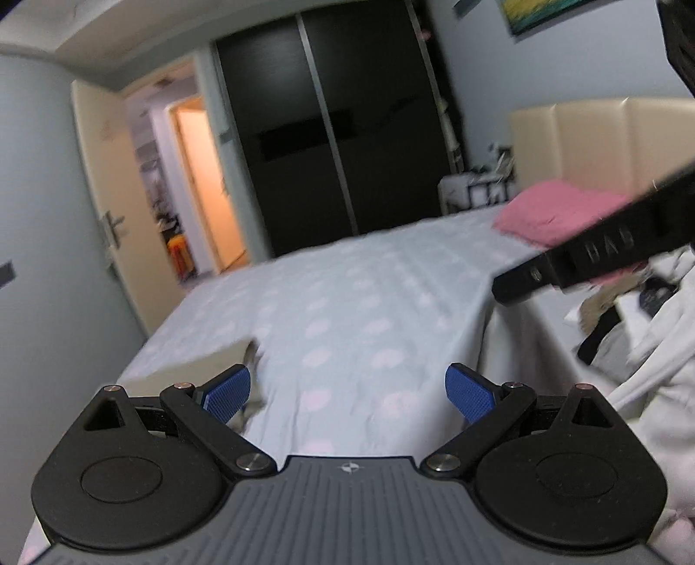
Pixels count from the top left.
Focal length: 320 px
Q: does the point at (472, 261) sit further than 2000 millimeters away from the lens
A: Nope.
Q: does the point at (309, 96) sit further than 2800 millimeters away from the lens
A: Nope.
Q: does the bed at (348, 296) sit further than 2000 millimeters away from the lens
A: Nope.
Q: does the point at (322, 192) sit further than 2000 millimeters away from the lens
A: Yep.
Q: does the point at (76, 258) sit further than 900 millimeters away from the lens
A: Yep.
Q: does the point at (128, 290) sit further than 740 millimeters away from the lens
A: Yep.
